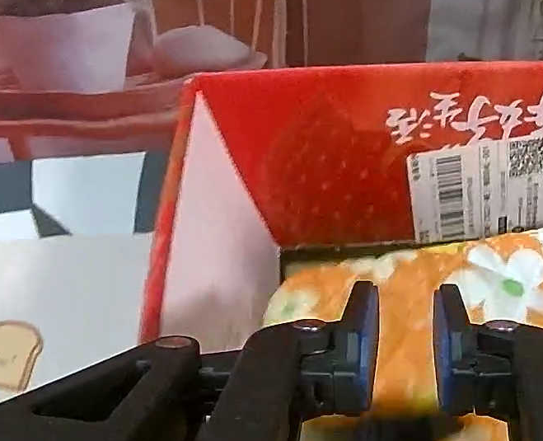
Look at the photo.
Depth reading at the spot at pixel (177, 94) in metres? Answer in a sentence.
That's 0.557 m.
How much further from the lens than the spot at pixel (245, 188) is the spot at pixel (180, 55) in metres? Tell me briefly.
Something like 0.215 m.
what is distance of the spot at pixel (324, 152) to the camera
Use metres. Tell me briefly.
Close to 0.300 m.
Q: distance between the spot at pixel (114, 31) and the spot at pixel (177, 94) in metres? Answer in a sentence.
It comes to 0.084 m.
The spot at pixel (390, 58) and the spot at pixel (180, 55): distance in metres? Tell me briefly.
Estimated: 0.190 m.
What's the depth of the spot at pixel (390, 58) in this frame in metres? Tell me briefly.
0.539 m or so.
The spot at pixel (114, 31) further away than the spot at pixel (98, 313)? (Y/N)
Y
